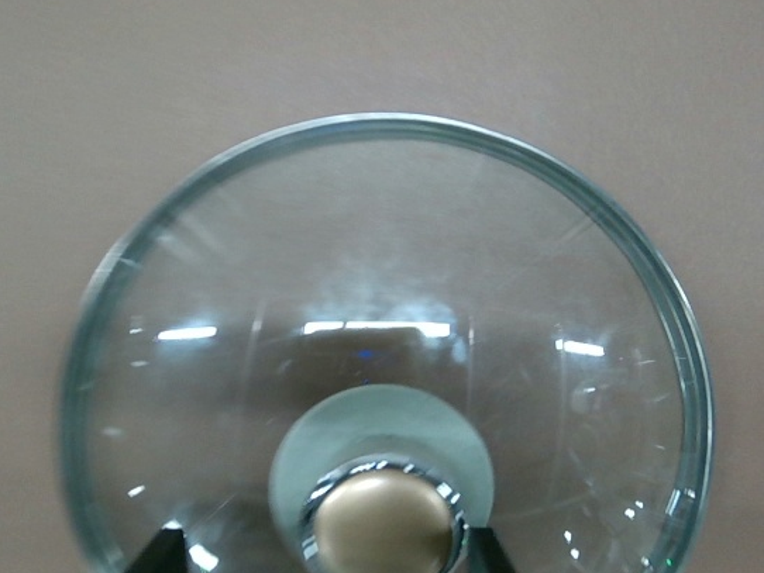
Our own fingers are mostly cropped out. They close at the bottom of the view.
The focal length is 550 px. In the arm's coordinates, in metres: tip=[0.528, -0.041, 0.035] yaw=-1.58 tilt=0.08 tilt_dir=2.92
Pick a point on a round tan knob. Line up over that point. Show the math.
Round tan knob: at (384, 523)
Spot straight below the gripper: (328, 546)
Offset right in the picture ≈ 0.017 m
Offset up in the picture ≈ 0.019 m
Picture right, in the arm's axes = (cos(yaw), sin(yaw)) = (cos(-1.58), sin(-1.58)) = (-0.009, -1.000)
Picture up, in the arm's axes = (-sin(yaw), cos(yaw)) = (1.000, -0.009)
Move = offset right × picture right + offset up × picture up = 0.017 × (-0.009, -1.000) + 0.019 × (1.000, -0.009) = (0.019, -0.017) m
New position = tip + move = (0.528, -0.041) + (0.019, -0.017) = (0.547, -0.058) m
Length of the move = √(0.019² + (-0.017)²) = 0.025 m
Already lined up (within 0.02 m)? 0.025 ≥ 0.02, so no
